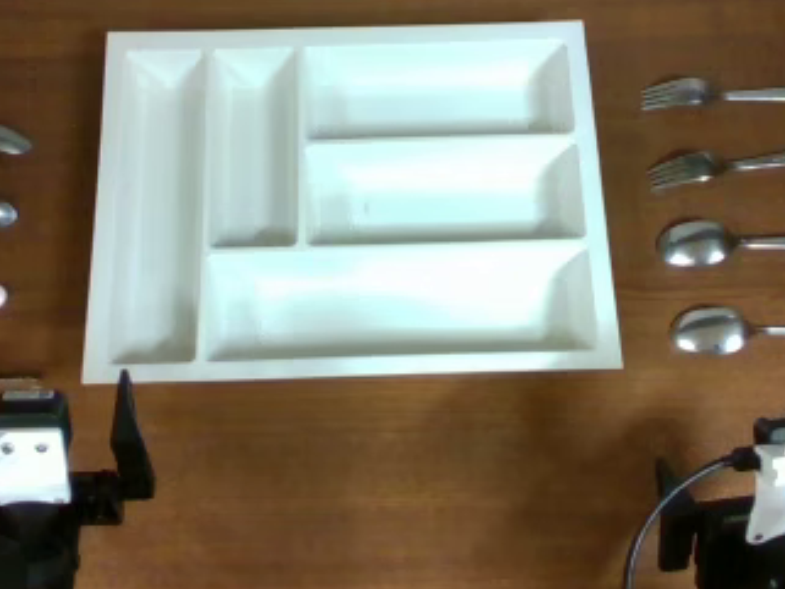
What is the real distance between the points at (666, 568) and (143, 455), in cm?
36.8
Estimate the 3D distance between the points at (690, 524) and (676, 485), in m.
0.036
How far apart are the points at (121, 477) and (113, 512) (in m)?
0.023
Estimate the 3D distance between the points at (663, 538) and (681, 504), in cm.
2.9
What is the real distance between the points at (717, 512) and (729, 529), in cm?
1.5
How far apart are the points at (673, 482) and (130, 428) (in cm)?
37.6
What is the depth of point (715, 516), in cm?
73.5
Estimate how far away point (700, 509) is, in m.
0.741
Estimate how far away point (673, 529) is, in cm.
74.8
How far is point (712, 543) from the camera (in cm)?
73.0
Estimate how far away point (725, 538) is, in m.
0.729
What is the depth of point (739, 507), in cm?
74.1
